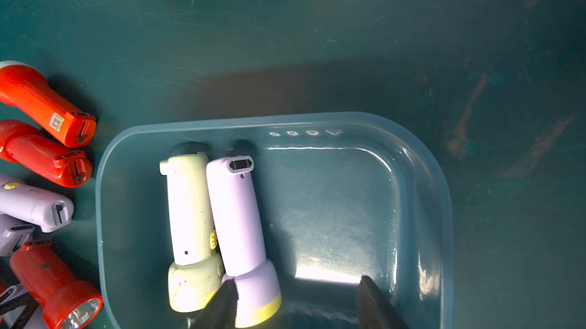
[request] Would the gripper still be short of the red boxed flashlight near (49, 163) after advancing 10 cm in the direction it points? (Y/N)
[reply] Y.
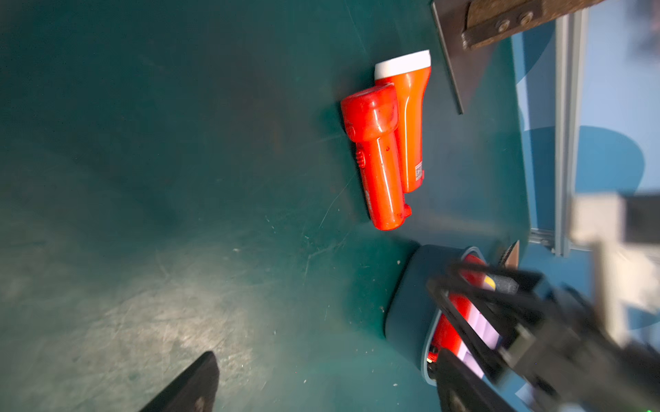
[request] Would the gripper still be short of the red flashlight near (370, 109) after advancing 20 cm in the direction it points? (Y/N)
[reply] N.
